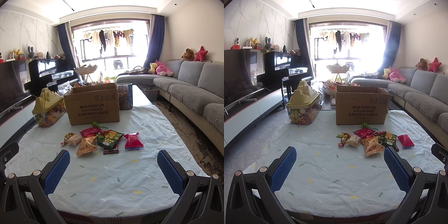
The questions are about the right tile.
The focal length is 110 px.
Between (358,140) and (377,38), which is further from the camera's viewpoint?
(377,38)

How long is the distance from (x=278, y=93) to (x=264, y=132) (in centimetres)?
73.4

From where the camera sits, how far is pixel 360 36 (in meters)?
2.844

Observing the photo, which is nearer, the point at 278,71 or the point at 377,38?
the point at 278,71

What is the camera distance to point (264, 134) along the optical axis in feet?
3.568

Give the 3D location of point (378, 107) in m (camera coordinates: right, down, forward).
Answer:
(0.183, -0.022, 0.431)

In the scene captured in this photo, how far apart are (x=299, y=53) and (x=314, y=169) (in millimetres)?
3028

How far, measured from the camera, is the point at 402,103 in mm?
1410

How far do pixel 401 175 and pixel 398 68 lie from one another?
3337 millimetres

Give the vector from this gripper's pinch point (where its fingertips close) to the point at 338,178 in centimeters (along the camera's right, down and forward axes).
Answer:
(0.1, 12.5, 10.0)

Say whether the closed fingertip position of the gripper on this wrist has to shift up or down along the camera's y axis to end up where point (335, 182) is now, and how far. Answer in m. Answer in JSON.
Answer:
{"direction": "down", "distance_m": 0.130}

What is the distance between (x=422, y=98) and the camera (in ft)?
3.029

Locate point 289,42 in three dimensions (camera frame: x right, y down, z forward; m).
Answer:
(-1.321, -1.980, 2.320)

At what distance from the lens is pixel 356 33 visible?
2.790 m

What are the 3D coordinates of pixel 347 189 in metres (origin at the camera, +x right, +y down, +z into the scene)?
(0.025, 0.179, 0.197)

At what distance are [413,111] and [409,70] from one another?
152.0 cm

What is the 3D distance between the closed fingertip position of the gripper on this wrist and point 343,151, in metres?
0.212

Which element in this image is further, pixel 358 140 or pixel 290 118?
pixel 290 118

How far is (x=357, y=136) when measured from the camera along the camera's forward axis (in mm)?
356

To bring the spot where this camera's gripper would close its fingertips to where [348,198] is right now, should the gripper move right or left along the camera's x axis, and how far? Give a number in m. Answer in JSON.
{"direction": "right", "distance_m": 0.020}

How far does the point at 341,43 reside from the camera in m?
2.974

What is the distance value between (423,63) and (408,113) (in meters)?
1.377

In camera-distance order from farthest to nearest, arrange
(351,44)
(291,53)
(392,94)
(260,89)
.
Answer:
1. (351,44)
2. (291,53)
3. (392,94)
4. (260,89)

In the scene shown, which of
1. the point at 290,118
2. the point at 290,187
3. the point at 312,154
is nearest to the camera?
the point at 290,187

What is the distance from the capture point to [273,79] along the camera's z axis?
1605 mm

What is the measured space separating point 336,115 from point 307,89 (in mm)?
198

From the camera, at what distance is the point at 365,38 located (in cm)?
287.1
